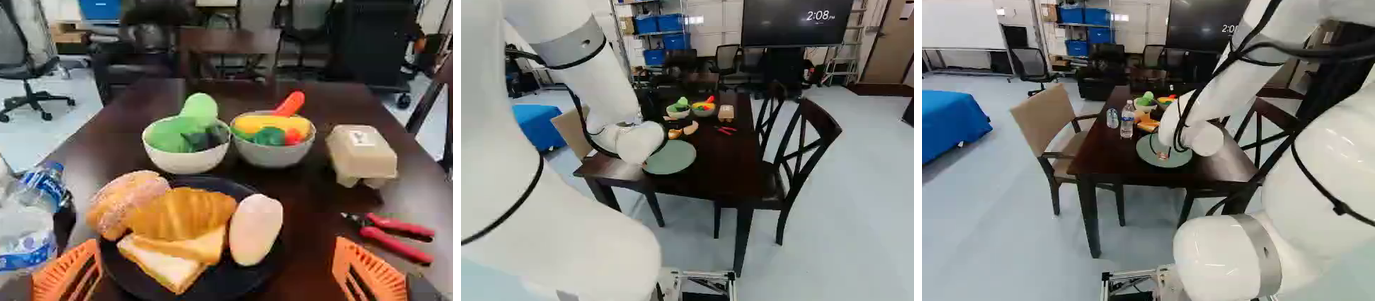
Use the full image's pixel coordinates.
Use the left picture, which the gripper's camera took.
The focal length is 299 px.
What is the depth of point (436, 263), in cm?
38.5
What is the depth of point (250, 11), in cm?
263.4
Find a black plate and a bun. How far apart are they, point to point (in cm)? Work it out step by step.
Black plate: pixel (236, 283), depth ≈ 35.5 cm
Bun: pixel (254, 230), depth ≈ 36.8 cm
Difference across the image ≈ 6.4 cm
Depth difference = 36.8 - 35.5 = 1.3 cm
Straight-line distance = sqrt(difference across the image^2 + depth difference^2) = sqrt(6.4^2 + 1.3^2) = 6.5 cm
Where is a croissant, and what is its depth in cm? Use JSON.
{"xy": [186, 210], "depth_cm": 35.4}
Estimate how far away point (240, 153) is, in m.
0.564
